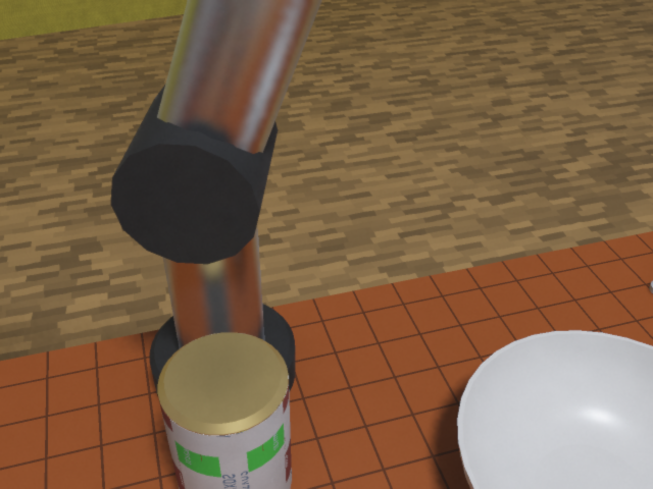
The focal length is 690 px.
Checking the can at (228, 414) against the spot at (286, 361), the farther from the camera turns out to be the spot at (286, 361).
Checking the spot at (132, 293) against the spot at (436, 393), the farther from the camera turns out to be the spot at (132, 293).
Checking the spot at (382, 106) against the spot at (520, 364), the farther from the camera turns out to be the spot at (382, 106).
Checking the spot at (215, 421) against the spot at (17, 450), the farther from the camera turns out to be the spot at (17, 450).
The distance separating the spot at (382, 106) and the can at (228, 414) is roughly 2.440m.
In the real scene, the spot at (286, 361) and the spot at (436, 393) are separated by 0.118m, point to point.
